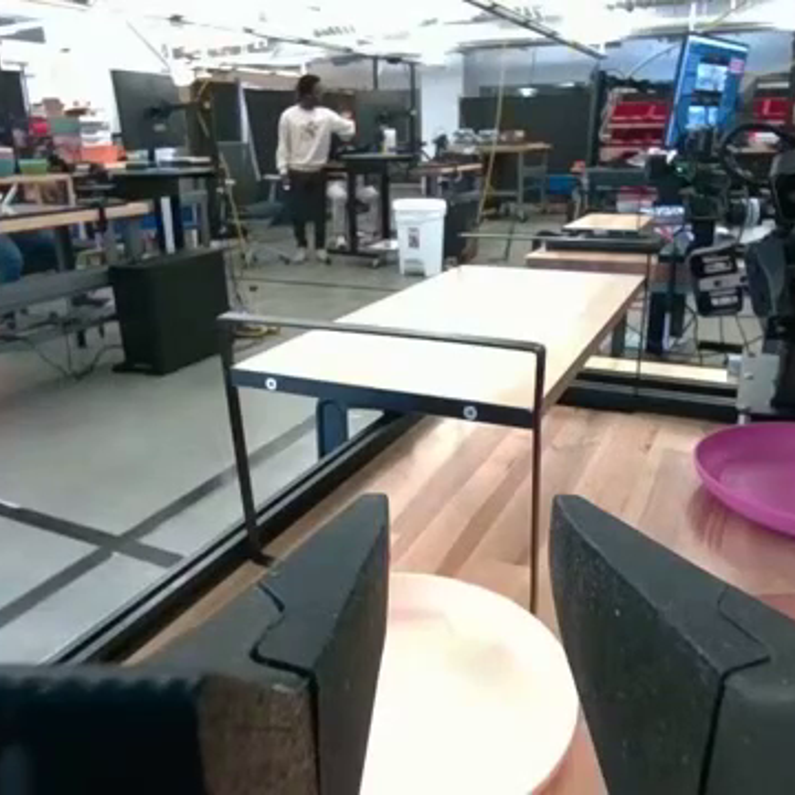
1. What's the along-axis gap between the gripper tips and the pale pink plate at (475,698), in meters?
0.205m.
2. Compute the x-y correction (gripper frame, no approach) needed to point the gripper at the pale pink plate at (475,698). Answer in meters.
0.022m right, then 0.220m down.
